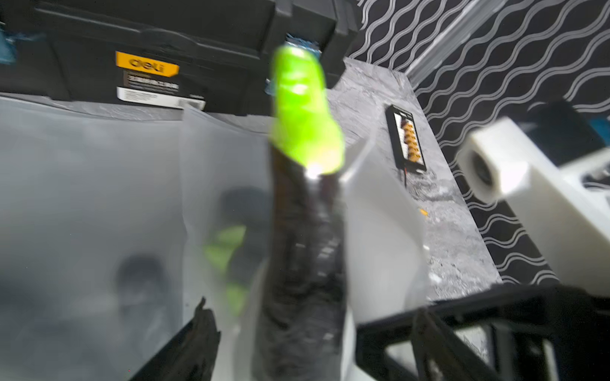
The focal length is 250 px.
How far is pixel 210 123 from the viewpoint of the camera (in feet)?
1.060

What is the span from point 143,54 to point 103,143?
97 millimetres

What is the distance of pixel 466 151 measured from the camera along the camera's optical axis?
13.7 cm

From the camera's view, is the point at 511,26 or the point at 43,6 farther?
the point at 511,26

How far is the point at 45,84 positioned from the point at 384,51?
0.614 m

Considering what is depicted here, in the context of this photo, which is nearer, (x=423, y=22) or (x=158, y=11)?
(x=158, y=11)

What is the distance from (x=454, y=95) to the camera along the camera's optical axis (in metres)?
0.612

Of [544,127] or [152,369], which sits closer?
[152,369]

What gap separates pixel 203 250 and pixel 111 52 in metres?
0.189

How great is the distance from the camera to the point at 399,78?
24.51 inches

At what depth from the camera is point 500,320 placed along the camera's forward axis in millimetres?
101

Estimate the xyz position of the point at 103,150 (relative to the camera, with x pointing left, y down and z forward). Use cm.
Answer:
(20.2, -3.8, 26.1)

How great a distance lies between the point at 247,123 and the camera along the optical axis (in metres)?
0.355

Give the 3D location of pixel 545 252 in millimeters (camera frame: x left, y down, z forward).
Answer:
(-130, 31, 130)

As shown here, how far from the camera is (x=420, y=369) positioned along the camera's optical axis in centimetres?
9.1

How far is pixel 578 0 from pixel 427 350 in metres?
0.661

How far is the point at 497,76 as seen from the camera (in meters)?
0.527
